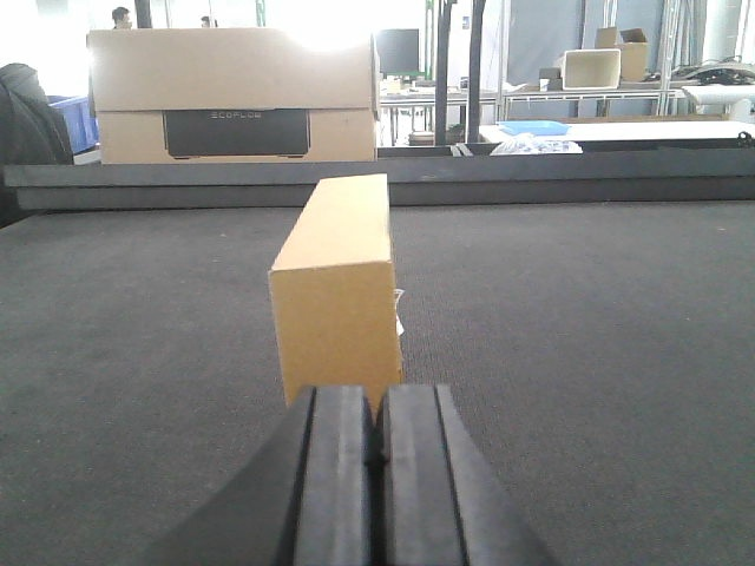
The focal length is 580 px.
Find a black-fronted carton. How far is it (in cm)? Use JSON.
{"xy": [237, 112], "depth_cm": 100.1}
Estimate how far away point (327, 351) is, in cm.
25.3
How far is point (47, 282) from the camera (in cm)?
69.7
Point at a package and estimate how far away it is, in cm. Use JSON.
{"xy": [336, 284], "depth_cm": 24.9}
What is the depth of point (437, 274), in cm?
68.1
